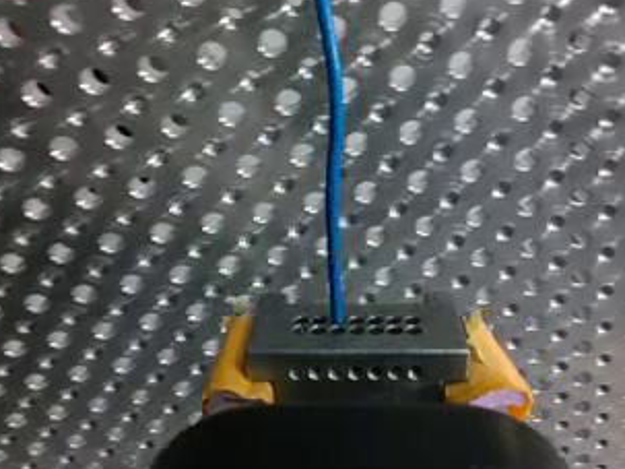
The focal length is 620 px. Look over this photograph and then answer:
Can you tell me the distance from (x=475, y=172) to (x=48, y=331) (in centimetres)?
18.6

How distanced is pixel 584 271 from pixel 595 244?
0.046 feet

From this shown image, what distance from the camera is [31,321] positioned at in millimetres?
264

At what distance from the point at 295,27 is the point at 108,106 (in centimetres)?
6.9

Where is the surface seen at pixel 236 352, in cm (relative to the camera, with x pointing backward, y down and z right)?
(-12.3, 2.3, -1.5)

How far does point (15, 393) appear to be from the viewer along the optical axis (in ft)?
0.933

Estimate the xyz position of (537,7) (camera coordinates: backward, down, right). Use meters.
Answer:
(-0.199, -0.073, 0.072)

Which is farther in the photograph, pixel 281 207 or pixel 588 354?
pixel 588 354

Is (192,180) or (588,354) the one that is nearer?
(192,180)

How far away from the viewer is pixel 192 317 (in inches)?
10.39

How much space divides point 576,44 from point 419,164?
65 millimetres

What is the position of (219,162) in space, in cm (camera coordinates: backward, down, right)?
(-22.7, -2.6, -3.3)

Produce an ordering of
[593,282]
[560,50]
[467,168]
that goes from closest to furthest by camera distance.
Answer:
[560,50] → [467,168] → [593,282]

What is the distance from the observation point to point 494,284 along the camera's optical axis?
25.6 cm

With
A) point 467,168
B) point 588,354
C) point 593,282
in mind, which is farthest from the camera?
point 588,354

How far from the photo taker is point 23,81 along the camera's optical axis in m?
0.211

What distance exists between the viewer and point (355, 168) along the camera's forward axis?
229 mm

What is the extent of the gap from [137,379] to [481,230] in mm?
164

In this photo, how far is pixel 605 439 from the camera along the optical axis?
31.0 centimetres

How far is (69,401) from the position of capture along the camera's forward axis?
11.32 inches

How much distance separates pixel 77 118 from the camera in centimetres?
21.8
